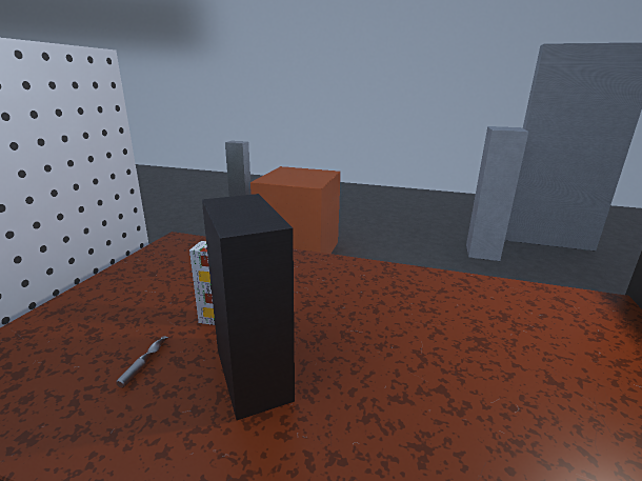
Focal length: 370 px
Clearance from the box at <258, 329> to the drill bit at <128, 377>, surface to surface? Approx. 8.0cm.
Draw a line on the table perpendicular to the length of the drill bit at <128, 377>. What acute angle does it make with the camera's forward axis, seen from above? Approx. 78°.
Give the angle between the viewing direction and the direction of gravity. Approx. 67°.
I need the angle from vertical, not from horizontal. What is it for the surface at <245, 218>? Approx. 90°.
